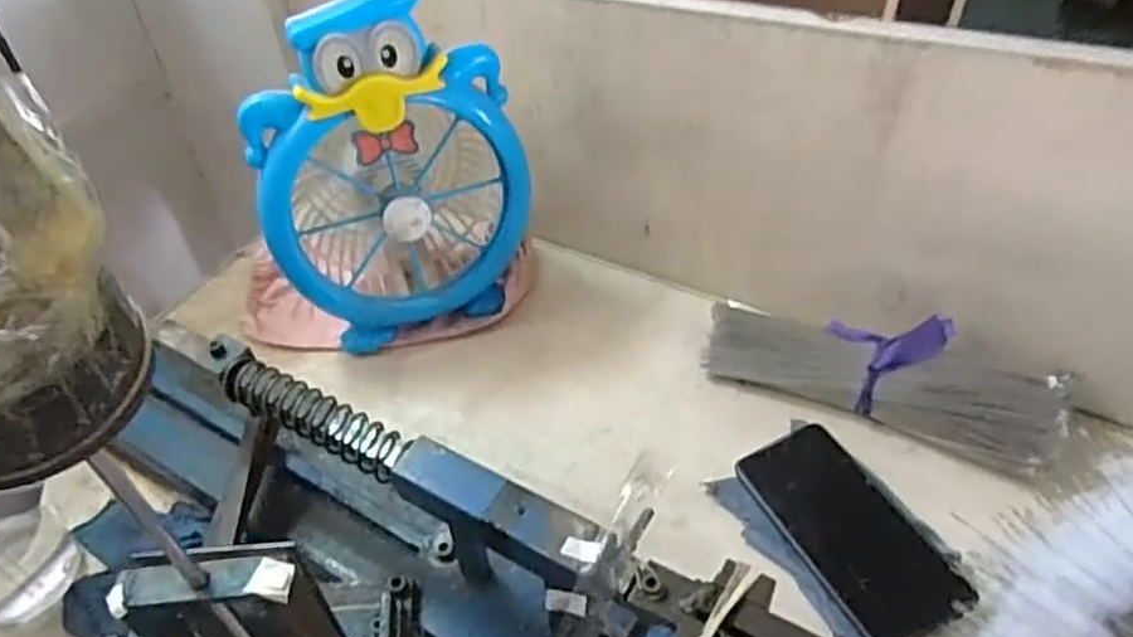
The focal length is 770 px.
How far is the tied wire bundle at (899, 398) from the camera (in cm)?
60.2
